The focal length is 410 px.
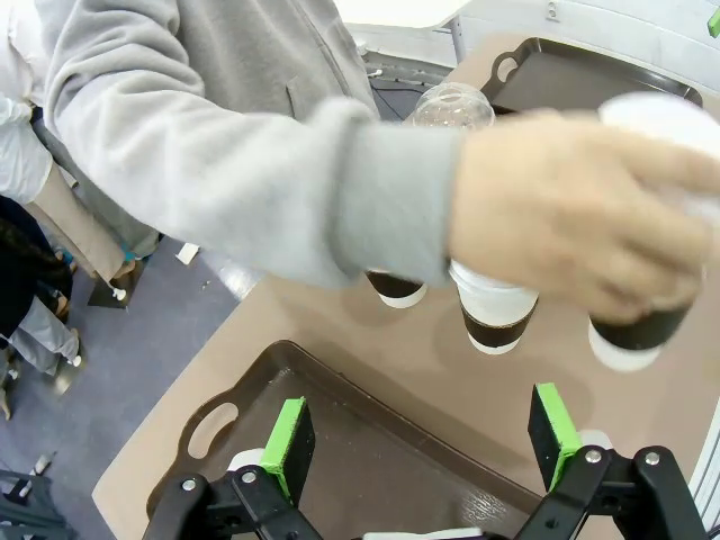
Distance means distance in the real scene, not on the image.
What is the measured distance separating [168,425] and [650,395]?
579mm

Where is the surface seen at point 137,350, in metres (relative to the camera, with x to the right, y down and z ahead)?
(-1.014, 0.341, 1.657)

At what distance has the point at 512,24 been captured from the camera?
1.76 m

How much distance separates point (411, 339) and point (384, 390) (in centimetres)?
6.7

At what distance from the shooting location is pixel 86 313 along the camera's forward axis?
1.89m

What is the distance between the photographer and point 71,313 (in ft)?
6.31

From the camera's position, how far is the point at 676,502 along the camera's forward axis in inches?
2.40

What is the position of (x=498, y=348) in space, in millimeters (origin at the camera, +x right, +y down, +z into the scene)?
(145, 75, 403)

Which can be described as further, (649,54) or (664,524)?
(649,54)

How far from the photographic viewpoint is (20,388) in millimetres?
1751

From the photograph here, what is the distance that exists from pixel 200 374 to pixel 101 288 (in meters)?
1.87

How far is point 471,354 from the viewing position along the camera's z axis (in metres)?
0.43

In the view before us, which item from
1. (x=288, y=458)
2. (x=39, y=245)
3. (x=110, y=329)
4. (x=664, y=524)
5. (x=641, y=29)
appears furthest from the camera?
(x=39, y=245)

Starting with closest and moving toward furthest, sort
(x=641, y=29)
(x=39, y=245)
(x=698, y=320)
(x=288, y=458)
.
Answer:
1. (x=288, y=458)
2. (x=698, y=320)
3. (x=641, y=29)
4. (x=39, y=245)

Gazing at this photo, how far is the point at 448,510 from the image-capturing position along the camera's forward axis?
0.35m

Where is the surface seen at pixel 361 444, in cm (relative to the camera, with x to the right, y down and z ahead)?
(0.2, 17.7, 40.3)

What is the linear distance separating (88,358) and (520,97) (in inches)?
82.78

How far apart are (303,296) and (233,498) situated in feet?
1.44

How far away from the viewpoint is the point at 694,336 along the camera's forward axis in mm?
357

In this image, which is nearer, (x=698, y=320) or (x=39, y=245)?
(x=698, y=320)

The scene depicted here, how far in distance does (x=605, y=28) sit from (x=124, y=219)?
8.342 feet

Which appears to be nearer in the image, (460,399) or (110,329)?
(460,399)

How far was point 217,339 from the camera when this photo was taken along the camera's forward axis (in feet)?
1.71
